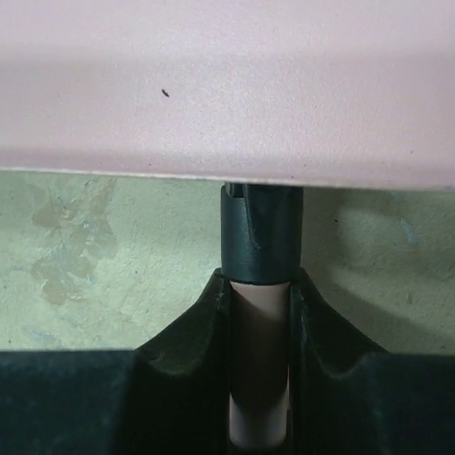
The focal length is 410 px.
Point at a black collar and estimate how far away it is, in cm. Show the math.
Pixel: (259, 237)
Edge pixels: (221, 232), (301, 236)
Apparent size = sqrt((301 - 221)^2 + (236 - 232)^2) = 80 px
True size ≈ 2.2 cm
Distance = focal length * true size / apparent size = 410 * 2.2 / 80 = 11.3 cm
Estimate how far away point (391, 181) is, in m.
0.08
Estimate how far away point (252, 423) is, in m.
0.12
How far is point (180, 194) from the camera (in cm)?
16.2
